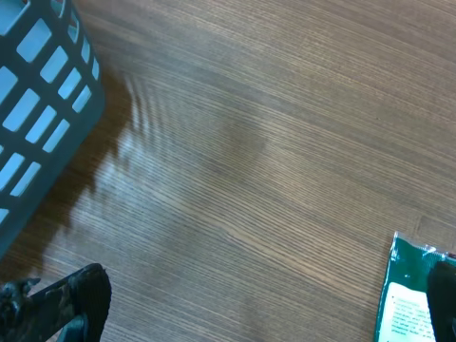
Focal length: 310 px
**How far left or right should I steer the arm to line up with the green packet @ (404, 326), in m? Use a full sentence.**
With respect to the gripper tips, the lateral displacement of the green packet @ (404, 326) is 0.113 m to the right.

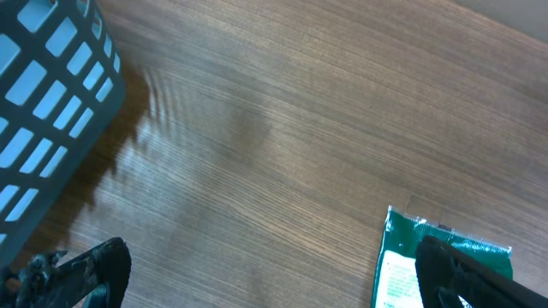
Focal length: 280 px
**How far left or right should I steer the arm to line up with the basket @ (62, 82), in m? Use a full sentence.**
With respect to the gripper tips, the lateral displacement of the basket @ (62, 82) is 0.143 m to the left.

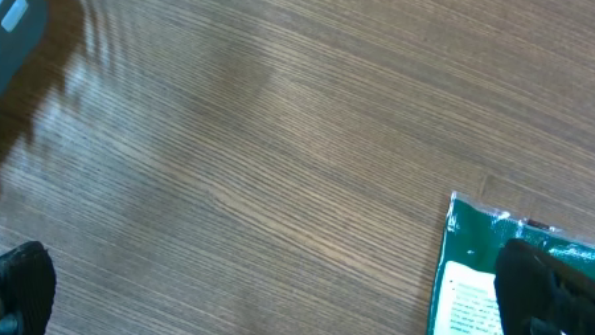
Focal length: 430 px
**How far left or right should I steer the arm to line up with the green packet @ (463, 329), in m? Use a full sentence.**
With respect to the gripper tips, the lateral displacement of the green packet @ (463, 329) is 0.113 m to the right.

